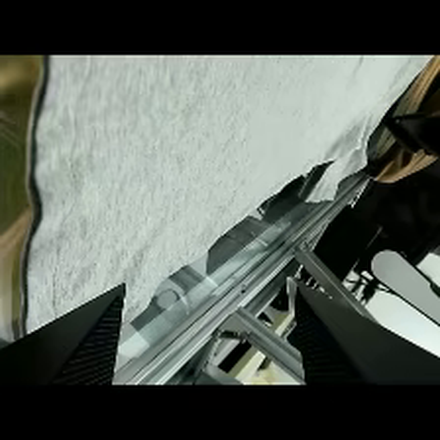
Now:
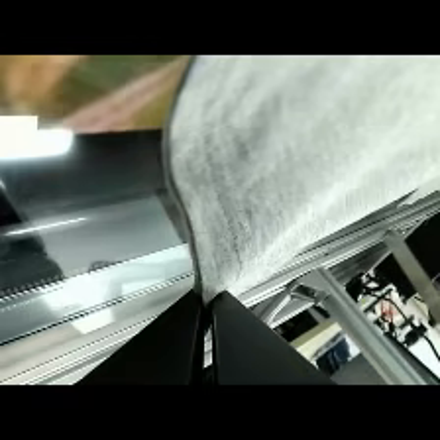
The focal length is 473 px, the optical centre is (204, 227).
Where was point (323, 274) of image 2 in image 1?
[241, 313]
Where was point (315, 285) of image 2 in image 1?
[235, 328]
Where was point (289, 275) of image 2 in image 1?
[212, 325]
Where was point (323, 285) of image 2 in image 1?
[242, 325]
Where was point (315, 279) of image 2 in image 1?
[234, 322]
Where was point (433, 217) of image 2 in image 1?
[337, 215]
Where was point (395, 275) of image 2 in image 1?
hidden
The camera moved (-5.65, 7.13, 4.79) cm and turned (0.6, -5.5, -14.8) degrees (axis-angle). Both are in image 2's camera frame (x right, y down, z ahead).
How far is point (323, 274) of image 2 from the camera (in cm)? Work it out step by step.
In image 1: (241, 313)
Lens distortion: small
Corrected for the turn = (241, 313) rotated by (-0.6, 5.5, 14.8) degrees = (263, 332)
Parallax in x = 263 - 323 = -60 px
Pixels from centre = 263 - 204 = 59 px
Depth = (focal length · move right - pixels from centre · move ahead) / parallax = (473 · (-5.65) - 59 · 4.79) / (-60) = (-2672.45 - 282.61) / (-60) = -2955.06 / (-60) = 49.3 cm
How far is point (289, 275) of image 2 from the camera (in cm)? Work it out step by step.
In image 1: (212, 325)
Lens distortion: small
Corrected for the turn = (212, 325) rotated by (-0.6, 5.5, 14.8) degrees = (231, 335)
Parallax in y = 335 - 275 = 60 px
Pixels from centre = 335 - 227 = 108 px
Depth = (focal length · move down - pixels from centre · move ahead) / parallax = (473 · 7.13 - 108 · 4.79) / 60 = (3372.49 - 517.32) / 60 = 2855.17 / 60 = 47.6 cm
